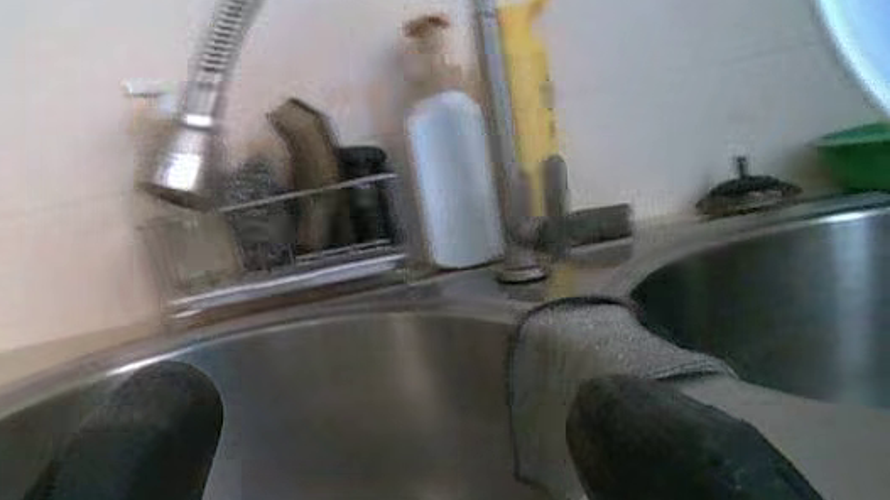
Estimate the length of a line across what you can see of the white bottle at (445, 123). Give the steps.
Real size ≈ 19.2 cm
Opposite edges: (427, 16), (469, 266)
Apparent size = √((469 − 427)² + (266 − 16)²) = 254 px
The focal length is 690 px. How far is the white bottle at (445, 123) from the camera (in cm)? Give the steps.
Distance from the camera = focal length × real size ÷ apparent size = 690 × 19.2 ÷ 254 = 52.2 cm
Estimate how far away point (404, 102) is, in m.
0.58
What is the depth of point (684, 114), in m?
0.58
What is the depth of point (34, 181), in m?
0.59
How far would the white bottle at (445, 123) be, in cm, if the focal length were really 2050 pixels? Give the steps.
Distance from the camera = focal length × real size ÷ apparent size = 2050 × 19.2 ÷ 254 = 155.0 cm
